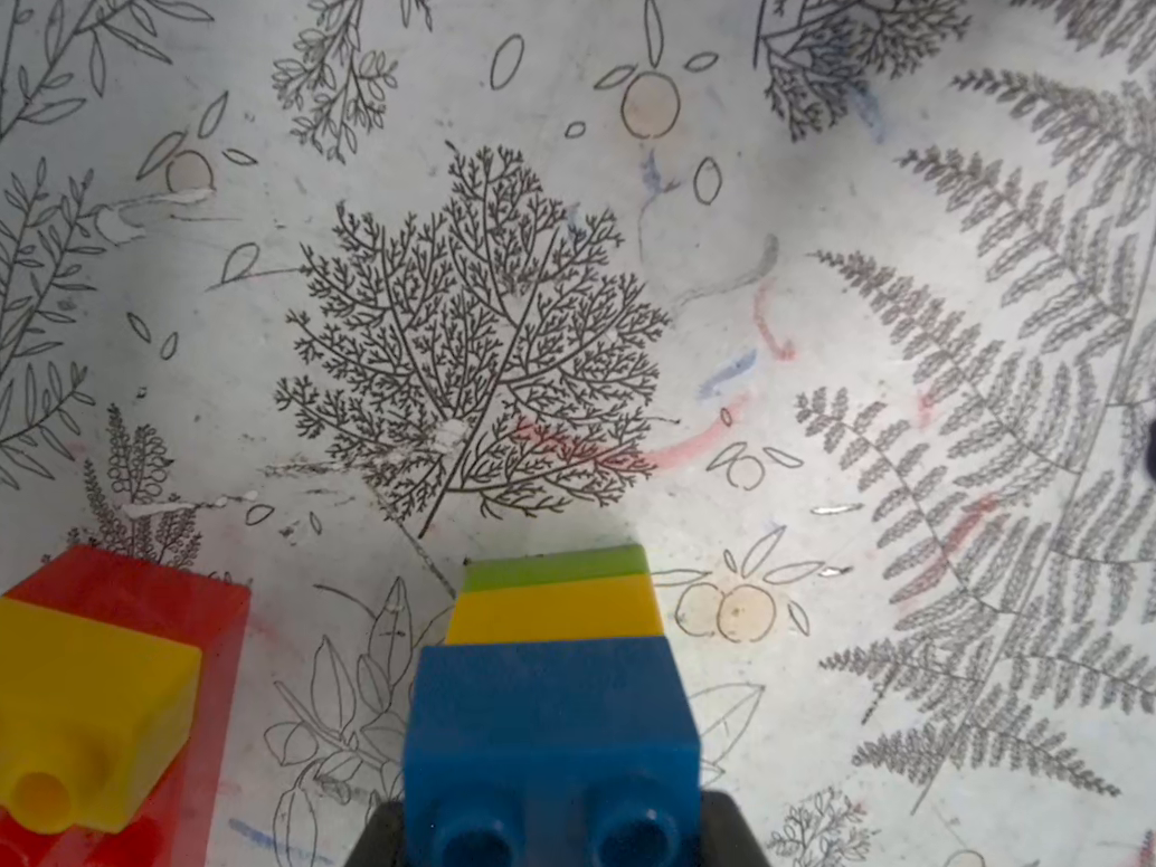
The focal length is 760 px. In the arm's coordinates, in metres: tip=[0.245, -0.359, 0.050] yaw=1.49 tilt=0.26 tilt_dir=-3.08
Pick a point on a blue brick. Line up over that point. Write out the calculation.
Blue brick: at (556, 744)
Spot straight below the gripper: (544, 829)
Gap right in the picture ~ 0.002 m
Gap up in the picture ~ 0.020 m
Picture right, in the arm's axes = (cos(yaw), sin(yaw)) = (cos(1.49), sin(1.49)) = (0.081, 0.997)
Picture up, in the arm's axes = (-sin(yaw), cos(yaw)) = (-0.997, 0.081)
Move = gap right * picture right + gap up * picture up = 0.002 * (0.081, 0.997) + 0.020 * (-0.997, 0.081) = (-0.020, 0.004) m
Target = tip + move = (0.245, -0.359) + (-0.020, 0.004) = (0.225, -0.355) m
Length of the move = sqrt((-0.020)**2 + 0.004**2) = 0.02040 m
Lined up already (within 0.02 m)? 0.02040 >= 0.02, so no
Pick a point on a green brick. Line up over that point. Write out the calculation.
Green brick: at (600, 562)
Spot straight below the gripper: (544, 829)
Gap right in the picture ~ 0.009 m
Gap up in the picture ~ 0.018 m
Picture right, in the arm's axes = (cos(yaw), sin(yaw)) = (cos(1.49), sin(1.49)) = (0.081, 0.997)
Picture up, in the arm's axes = (-sin(yaw), cos(yaw)) = (-0.997, 0.081)
Move = gap right * picture right + gap up * picture up = 0.009 * (0.081, 0.997) + 0.018 * (-0.997, 0.081) = (-0.017, 0.010) m
Target = tip + move = (0.245, -0.359) + (-0.017, 0.010) = (0.228, -0.349) m
Length of the move = sqrt((-0.017)**2 + 0.010**2) = 0.01972 m
Lined up already (within 0.02 m)? 0.01972 < 0.02, so yes
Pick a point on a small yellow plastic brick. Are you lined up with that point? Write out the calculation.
Small yellow plastic brick: at (41, 707)
Spot straight below the gripper: (544, 829)
Gap right in the picture ~ -0.063 m
Gap up in the picture ~ 0.014 m
Picture right, in the arm's axes = (cos(yaw), sin(yaw)) = (cos(1.49), sin(1.49)) = (0.081, 0.997)
Picture up, in the arm's axes = (-sin(yaw), cos(yaw)) = (-0.997, 0.081)
Move = gap right * picture right + gap up * picture up = -0.063 * (0.081, 0.997) + 0.014 * (-0.997, 0.081) = (-0.019, -0.062) m
Target = tip + move = (0.245, -0.359) + (-0.019, -0.062) = (0.226, -0.421) m
Length of the move = sqrt((-0.019)**2 + (-0.062)**2) = 0.065 m
Lined up (within 0.02 m)? 0.065 >= 0.02, so no
